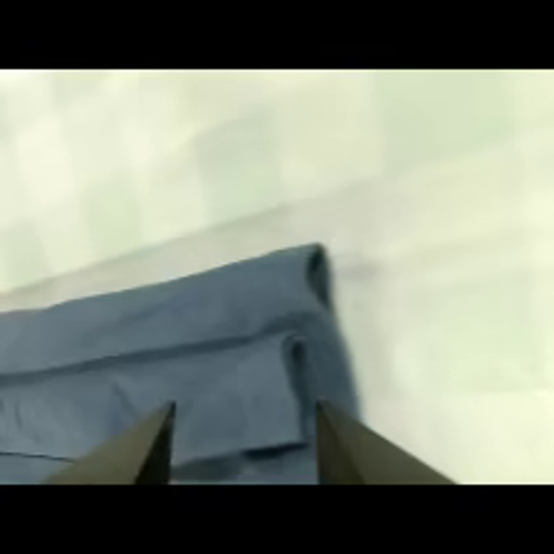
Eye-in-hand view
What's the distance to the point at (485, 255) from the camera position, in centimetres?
About 18.5 cm from the camera.
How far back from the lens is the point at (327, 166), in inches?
About 8.2 in from the camera.
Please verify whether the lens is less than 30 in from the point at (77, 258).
yes
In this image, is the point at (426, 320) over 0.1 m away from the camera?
yes
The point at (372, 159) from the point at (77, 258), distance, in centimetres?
I get 17.0 cm.
